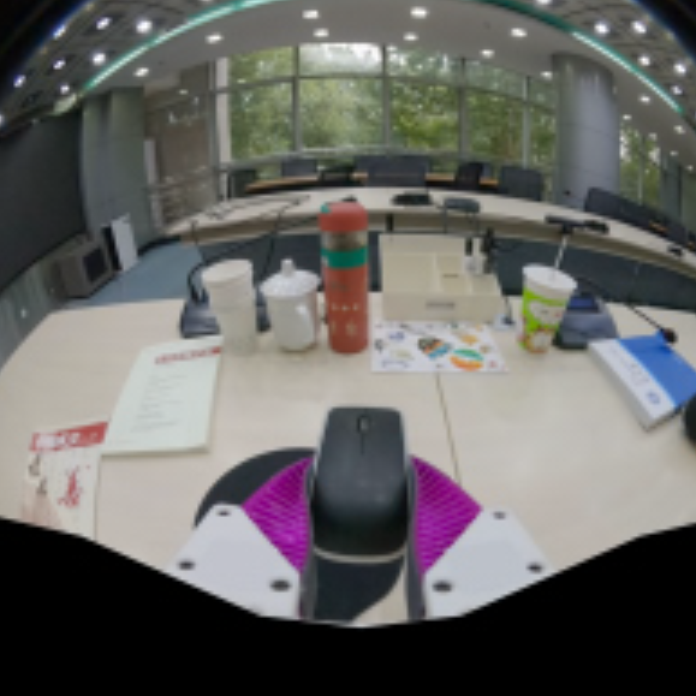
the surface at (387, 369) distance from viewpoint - 46.1 centimeters
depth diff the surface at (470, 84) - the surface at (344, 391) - 294.9 centimeters
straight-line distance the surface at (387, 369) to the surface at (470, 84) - 547.9 centimeters
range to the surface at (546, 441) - 32.4 centimeters
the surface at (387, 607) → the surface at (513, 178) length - 328.9 centimeters
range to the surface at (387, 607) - 19.6 centimeters
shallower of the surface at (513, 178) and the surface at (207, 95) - The surface at (513, 178)
